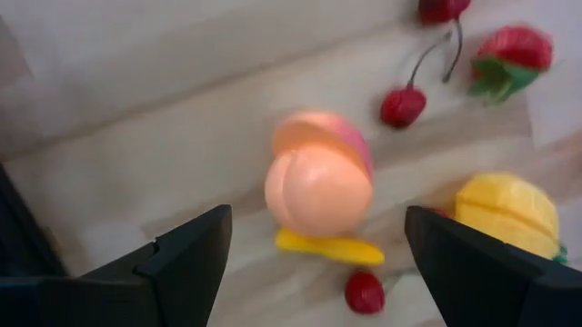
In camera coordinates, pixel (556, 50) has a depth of 0.17 meters.
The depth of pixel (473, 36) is 0.16 meters.
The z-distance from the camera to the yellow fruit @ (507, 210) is 0.14 meters.
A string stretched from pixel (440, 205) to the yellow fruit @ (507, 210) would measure 0.04 meters.
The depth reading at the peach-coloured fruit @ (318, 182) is 0.13 meters.
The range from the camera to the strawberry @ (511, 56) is 0.14 meters.
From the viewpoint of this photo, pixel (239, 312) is 0.18 meters away.
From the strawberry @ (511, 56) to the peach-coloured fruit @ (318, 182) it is 0.12 meters.
